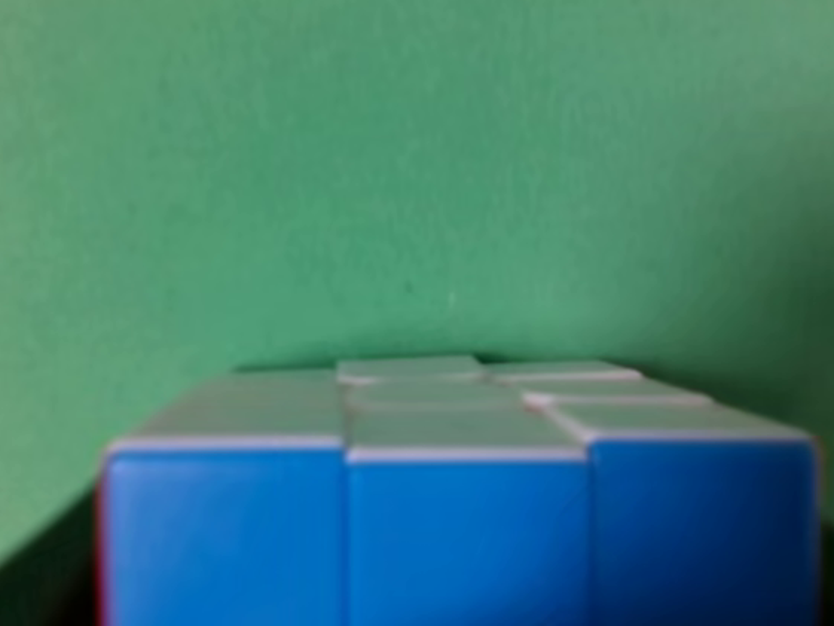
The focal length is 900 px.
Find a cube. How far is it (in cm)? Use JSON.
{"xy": [469, 518], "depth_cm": 7.2}
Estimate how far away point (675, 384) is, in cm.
12.7
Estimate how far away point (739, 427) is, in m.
0.077
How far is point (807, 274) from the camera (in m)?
0.125
